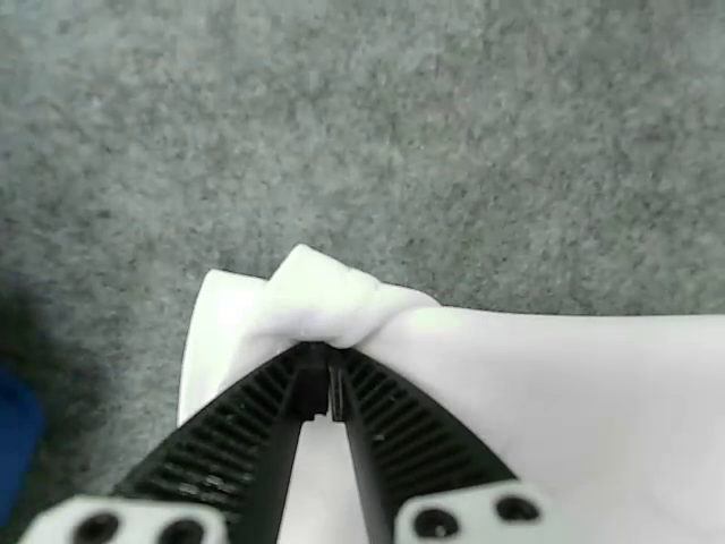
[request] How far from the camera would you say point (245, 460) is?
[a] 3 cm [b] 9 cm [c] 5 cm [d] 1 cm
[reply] b
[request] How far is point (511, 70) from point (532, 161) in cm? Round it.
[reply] 2 cm
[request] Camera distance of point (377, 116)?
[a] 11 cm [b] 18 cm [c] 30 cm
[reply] a
